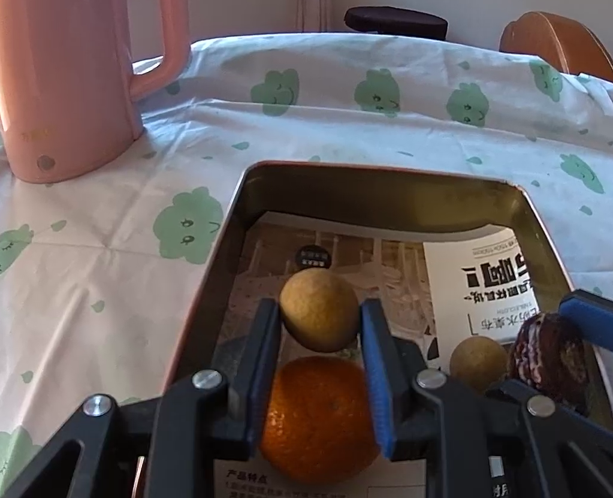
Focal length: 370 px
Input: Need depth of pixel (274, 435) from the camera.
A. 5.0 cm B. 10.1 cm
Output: B
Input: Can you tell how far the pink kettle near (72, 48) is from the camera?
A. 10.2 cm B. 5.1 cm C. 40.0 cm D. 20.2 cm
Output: D
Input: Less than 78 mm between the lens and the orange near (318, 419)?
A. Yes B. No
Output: B
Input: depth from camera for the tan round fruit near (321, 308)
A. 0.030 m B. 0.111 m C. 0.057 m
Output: B
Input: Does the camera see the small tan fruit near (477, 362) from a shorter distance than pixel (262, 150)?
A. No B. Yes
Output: B
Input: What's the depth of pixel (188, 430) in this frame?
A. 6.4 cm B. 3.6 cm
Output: A
